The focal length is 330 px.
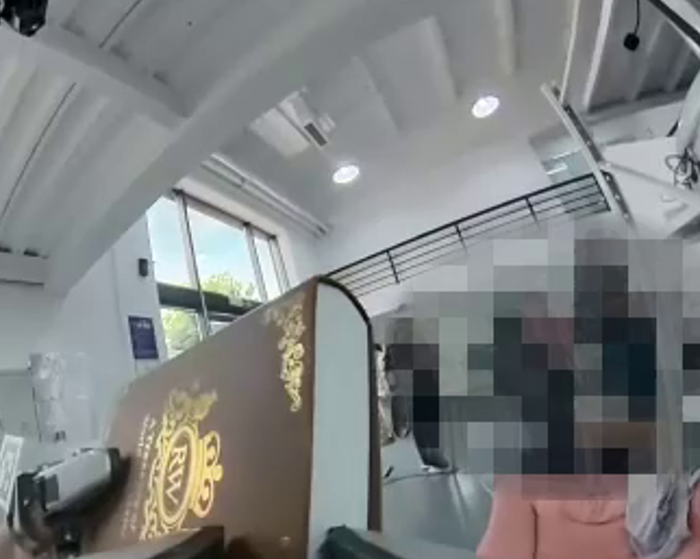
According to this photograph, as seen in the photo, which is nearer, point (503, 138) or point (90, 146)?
point (90, 146)

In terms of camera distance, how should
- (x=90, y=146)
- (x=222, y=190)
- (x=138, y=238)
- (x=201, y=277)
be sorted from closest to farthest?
1. (x=90, y=146)
2. (x=138, y=238)
3. (x=201, y=277)
4. (x=222, y=190)

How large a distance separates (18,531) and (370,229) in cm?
704.2

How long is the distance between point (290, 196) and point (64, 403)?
5.522 meters

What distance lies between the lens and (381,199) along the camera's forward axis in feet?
22.699

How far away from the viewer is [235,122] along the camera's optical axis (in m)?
1.563

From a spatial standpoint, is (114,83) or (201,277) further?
(201,277)

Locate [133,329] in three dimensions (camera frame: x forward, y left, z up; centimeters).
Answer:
(273.9, 209.7, -40.6)

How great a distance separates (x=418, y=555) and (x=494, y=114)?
7308 mm

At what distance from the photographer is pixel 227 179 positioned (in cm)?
516.8

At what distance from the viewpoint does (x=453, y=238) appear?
6.469 metres

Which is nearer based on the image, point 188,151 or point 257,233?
point 188,151

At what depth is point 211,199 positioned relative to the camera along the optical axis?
5.056 meters

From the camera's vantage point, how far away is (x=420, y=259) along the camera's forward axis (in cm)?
676.4

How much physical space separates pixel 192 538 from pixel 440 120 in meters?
7.348

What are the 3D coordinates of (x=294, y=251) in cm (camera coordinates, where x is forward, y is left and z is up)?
(680.0, 111.3, 59.9)

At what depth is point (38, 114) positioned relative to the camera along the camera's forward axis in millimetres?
1172

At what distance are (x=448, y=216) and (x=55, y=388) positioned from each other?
6484mm

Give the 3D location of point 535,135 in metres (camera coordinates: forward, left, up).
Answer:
(5.860, -3.376, 2.670)

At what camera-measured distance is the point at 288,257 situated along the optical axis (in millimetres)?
6705

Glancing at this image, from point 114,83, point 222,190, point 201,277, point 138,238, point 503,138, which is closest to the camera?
point 114,83

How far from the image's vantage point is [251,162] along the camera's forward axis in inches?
214.38

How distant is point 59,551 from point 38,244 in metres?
2.869
